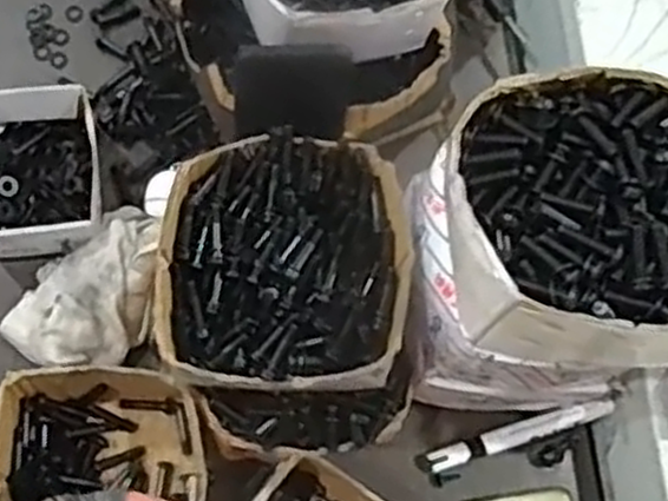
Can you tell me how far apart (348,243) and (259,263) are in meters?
0.06

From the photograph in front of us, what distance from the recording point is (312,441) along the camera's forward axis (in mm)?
624

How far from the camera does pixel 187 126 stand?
29.08 inches

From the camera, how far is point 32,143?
71.5 centimetres

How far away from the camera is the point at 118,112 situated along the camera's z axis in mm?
740

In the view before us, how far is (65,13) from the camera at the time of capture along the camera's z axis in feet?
2.53

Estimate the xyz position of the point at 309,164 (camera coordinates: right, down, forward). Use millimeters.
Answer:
(-17, -55, 593)

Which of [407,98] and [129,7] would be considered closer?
[407,98]

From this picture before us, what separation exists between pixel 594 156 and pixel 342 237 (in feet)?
0.52

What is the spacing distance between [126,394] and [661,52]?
18.93 inches

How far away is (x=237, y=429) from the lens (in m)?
0.62

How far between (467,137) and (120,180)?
0.34 m

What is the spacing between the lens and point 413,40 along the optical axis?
0.72 meters

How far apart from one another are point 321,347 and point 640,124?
217mm

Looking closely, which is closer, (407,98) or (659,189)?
(659,189)

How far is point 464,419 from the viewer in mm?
705

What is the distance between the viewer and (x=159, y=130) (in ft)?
2.42

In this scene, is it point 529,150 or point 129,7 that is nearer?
point 529,150

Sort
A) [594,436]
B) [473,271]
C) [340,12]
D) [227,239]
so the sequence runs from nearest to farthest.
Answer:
[473,271]
[227,239]
[340,12]
[594,436]

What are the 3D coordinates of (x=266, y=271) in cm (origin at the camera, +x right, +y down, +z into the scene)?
(-4.3, 1.3, 57.6)

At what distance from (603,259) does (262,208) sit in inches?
8.27

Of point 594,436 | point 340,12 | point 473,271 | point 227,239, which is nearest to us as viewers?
point 473,271

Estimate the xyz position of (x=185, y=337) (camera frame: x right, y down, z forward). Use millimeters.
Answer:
(-93, 55, 570)
